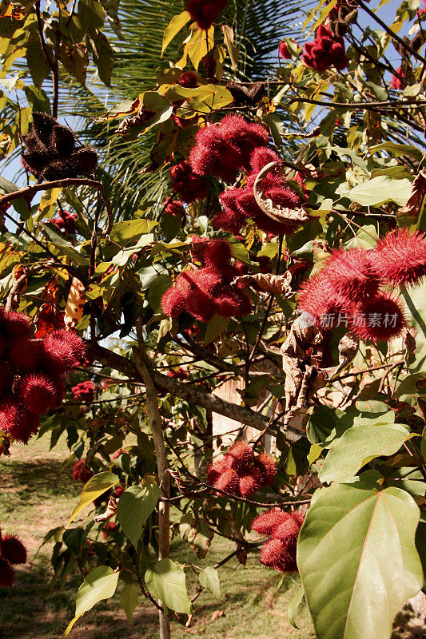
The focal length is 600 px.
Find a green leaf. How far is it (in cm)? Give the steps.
Pixel: (361, 449)
Endpoints: (319, 474), (404, 426)
Size in pixels = sqrt((404 - 319)^2 + (474 - 426)^2) = 98 px
Physical size: about 7.1 cm
Depth = focal length * physical size / size in pixels = 600 * 7.1 / 98 = 43.5 cm
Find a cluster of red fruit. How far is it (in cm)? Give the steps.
Pixel: (247, 199)
Endpoints: (232, 232), (280, 160)
Size in pixels = sqrt((280 - 232)^2 + (232 - 160)^2) = 87 px
Physical size: about 7.9 cm
Depth = focal length * physical size / size in pixels = 600 * 7.9 / 87 = 54.5 cm
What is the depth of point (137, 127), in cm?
64.1
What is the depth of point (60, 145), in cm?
57.4
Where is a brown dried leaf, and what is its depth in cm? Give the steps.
Pixel: (268, 282)
Endpoints: (234, 279), (289, 284)
Size in pixels = sqrt((289 - 234)^2 + (284 - 279)^2) = 55 px
Physical size: about 5.1 cm
Depth = focal length * physical size / size in pixels = 600 * 5.1 / 55 = 55.6 cm
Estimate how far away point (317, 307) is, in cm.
44.0
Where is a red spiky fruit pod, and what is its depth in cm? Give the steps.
Pixel: (215, 154)
Endpoints: (198, 131), (234, 180)
Size in pixels = sqrt((234 - 198)^2 + (180 - 131)^2) = 61 px
Physical size: about 5.8 cm
Depth = focal length * physical size / size in pixels = 600 * 5.8 / 61 = 57.0 cm
